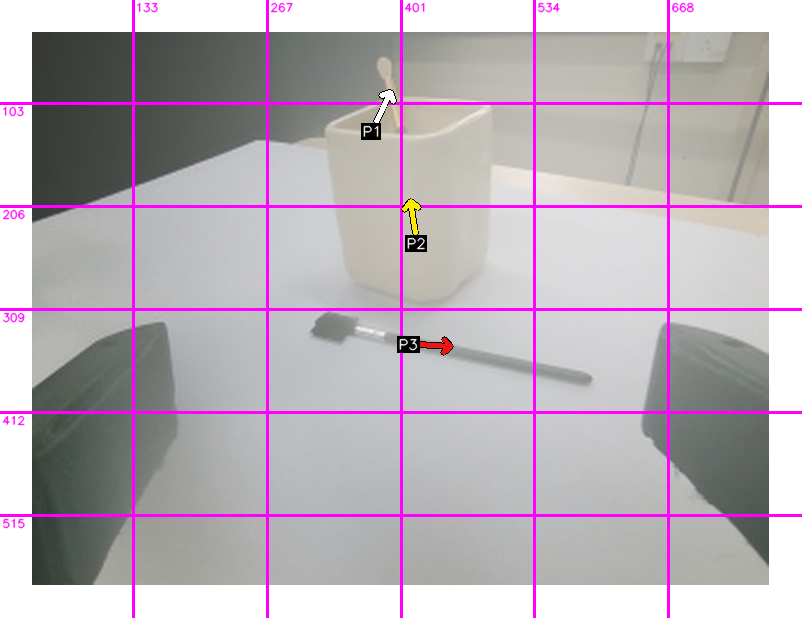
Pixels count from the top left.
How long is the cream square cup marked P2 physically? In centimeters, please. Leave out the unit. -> 13.8
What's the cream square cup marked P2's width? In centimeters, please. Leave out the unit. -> 9.8
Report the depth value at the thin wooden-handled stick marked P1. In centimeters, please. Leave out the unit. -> 33.3
